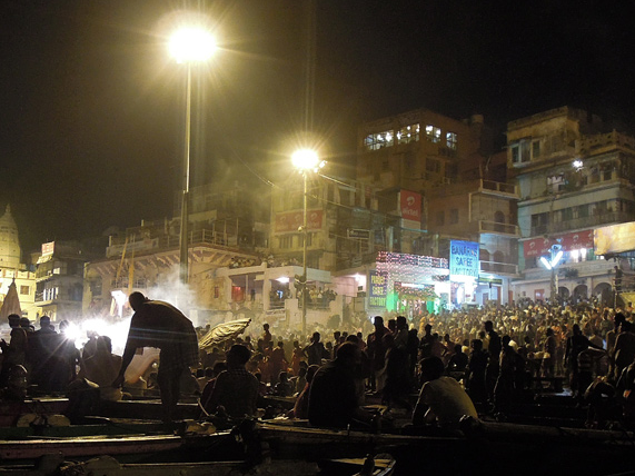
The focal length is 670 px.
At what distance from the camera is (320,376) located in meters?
7.79

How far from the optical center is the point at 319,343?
1694 cm

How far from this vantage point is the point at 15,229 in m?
70.3

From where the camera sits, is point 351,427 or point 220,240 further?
point 220,240

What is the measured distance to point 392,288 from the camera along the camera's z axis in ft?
132

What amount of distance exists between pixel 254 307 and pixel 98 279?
20.4 metres

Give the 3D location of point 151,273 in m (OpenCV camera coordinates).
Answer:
(-12.61, 2.72, 51.23)

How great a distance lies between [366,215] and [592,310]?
2501 cm

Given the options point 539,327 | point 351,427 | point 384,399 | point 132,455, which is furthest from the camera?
point 539,327

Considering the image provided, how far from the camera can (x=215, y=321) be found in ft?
142

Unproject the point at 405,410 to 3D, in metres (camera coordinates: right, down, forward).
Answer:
(1.65, 3.24, 12.27)

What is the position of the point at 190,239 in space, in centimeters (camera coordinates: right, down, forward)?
(-900, 18, 4804)

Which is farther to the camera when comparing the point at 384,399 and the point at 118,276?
the point at 118,276

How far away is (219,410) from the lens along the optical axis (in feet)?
22.8

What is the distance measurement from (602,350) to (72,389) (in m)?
11.1

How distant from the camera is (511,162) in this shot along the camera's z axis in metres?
51.4

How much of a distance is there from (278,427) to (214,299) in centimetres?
3823

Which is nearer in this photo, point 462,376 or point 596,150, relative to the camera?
point 462,376

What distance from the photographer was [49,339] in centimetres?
1292

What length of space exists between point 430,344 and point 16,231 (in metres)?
66.6

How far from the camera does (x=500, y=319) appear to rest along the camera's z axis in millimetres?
29721

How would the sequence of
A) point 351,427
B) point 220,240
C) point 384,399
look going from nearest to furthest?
point 351,427 → point 384,399 → point 220,240

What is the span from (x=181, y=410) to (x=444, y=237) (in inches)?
1673
